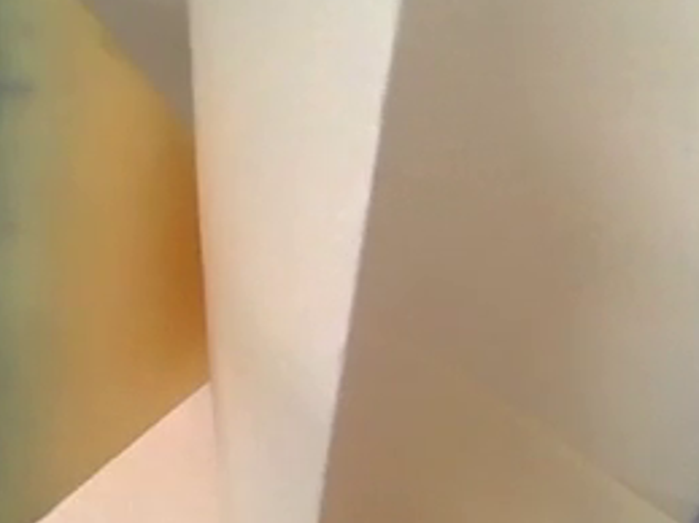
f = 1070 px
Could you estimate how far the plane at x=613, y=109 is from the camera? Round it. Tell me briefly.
About 3 inches.
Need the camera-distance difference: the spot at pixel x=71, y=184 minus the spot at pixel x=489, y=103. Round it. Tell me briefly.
Something like -1 inch.
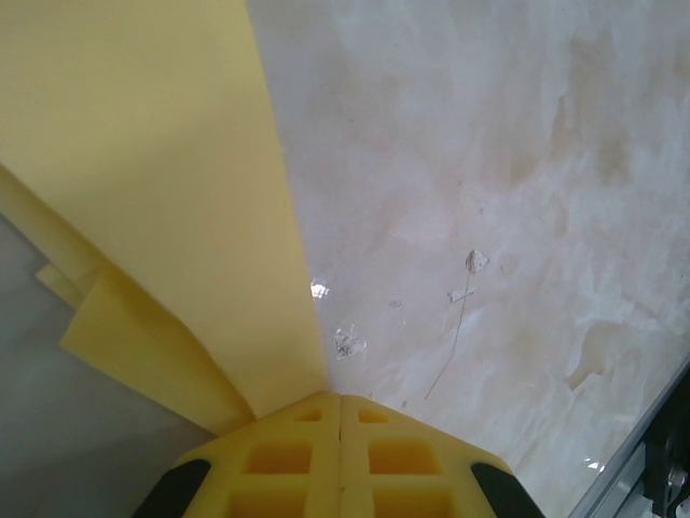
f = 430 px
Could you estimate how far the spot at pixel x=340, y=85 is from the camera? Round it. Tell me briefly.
About 3 inches.
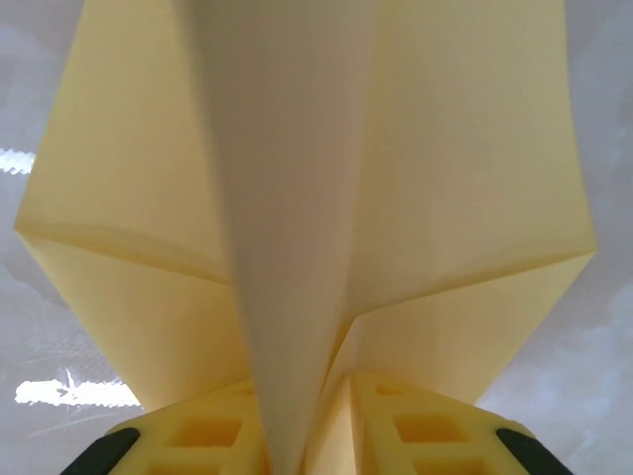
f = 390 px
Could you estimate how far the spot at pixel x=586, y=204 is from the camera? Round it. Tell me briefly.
About 3 inches.
